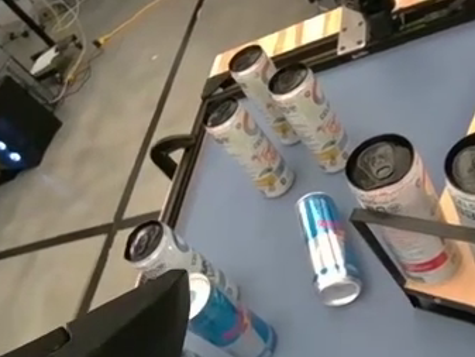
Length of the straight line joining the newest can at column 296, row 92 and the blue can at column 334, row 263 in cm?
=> 19.9 centimetres.
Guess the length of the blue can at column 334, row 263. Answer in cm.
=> 14.1 centimetres.
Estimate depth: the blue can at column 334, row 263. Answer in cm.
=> 49.3 centimetres.
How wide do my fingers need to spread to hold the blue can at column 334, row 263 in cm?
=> 4.6 centimetres.
